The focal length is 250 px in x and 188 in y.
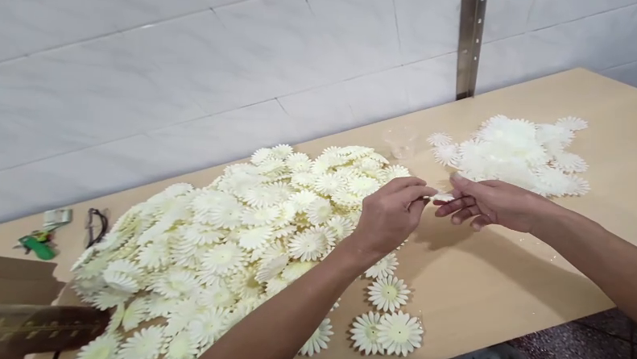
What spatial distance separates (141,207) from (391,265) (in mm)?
596

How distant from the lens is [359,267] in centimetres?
28.6

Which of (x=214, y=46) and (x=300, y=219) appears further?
(x=214, y=46)

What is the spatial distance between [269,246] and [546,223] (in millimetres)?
362

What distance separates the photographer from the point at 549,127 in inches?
16.84

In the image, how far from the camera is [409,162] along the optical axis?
0.51m

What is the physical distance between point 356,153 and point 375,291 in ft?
1.09

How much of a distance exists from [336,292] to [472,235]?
0.23 meters

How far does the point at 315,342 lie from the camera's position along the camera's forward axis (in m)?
0.34

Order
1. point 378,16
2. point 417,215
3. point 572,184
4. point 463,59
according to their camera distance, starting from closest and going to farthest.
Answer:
point 417,215, point 572,184, point 378,16, point 463,59

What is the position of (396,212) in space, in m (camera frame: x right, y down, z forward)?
(0.091, 0.051, 0.277)

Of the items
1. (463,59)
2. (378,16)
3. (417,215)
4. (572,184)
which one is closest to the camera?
(417,215)

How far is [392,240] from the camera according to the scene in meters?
0.28

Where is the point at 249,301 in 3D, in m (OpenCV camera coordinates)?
(-0.098, 0.244, 0.408)

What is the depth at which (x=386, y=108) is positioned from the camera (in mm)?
648

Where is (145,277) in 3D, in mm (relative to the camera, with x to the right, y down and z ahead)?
(-265, 207, 471)

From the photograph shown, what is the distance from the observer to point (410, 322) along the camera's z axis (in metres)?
0.30

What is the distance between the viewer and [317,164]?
54.4 centimetres

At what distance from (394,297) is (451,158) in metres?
0.34

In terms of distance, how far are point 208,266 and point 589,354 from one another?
47.42 inches

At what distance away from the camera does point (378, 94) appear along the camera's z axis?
0.61 metres

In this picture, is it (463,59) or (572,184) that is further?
(463,59)

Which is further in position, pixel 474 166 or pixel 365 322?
pixel 474 166
